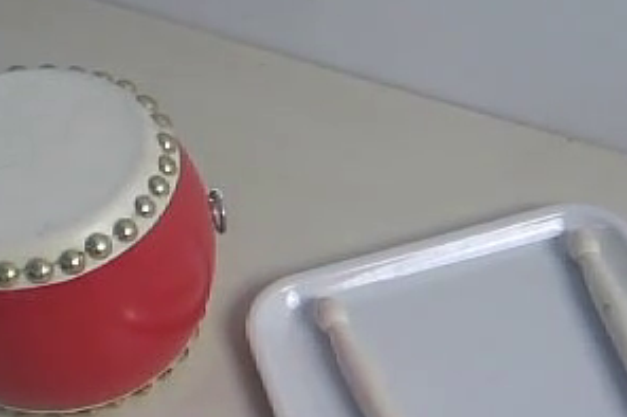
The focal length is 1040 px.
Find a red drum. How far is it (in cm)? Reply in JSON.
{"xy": [43, 219], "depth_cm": 38.4}
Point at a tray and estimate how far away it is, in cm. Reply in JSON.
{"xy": [477, 324], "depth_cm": 48.6}
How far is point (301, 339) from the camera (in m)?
0.48
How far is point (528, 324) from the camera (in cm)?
48.5
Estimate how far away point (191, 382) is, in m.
0.47
